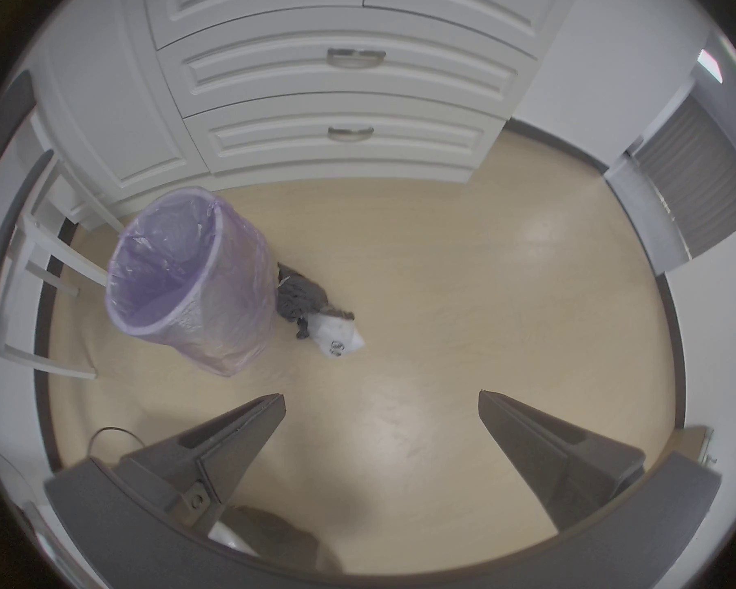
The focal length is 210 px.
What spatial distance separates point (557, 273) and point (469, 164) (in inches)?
18.26

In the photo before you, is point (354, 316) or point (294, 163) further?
point (294, 163)

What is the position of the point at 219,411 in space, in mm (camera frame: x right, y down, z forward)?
(-323, 251, 366)

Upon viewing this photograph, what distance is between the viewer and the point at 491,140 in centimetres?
44.6

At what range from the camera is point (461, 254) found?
53.4 cm

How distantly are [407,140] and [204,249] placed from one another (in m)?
0.52

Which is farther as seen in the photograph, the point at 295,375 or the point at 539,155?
the point at 539,155

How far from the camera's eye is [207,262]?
21.9 cm

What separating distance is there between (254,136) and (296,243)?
29.2cm

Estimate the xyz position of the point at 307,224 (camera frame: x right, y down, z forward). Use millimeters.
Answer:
(-158, -182, 524)

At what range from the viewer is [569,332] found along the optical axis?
48.8 centimetres

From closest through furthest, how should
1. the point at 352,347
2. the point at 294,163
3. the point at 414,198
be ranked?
the point at 352,347 < the point at 294,163 < the point at 414,198

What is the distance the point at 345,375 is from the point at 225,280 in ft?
0.95

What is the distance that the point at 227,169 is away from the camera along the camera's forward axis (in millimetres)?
472

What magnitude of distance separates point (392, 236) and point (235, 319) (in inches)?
16.16

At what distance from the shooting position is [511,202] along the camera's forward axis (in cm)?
63.4

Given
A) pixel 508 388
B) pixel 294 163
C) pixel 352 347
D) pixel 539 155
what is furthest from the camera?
pixel 539 155

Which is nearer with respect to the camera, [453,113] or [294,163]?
[453,113]

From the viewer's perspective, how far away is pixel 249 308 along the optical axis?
0.27m

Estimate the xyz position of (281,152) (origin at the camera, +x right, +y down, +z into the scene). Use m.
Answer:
(-0.226, -0.363, 0.462)

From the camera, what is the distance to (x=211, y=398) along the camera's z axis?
0.37 metres

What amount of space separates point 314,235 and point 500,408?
519mm

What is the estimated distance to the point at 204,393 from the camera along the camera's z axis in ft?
1.23
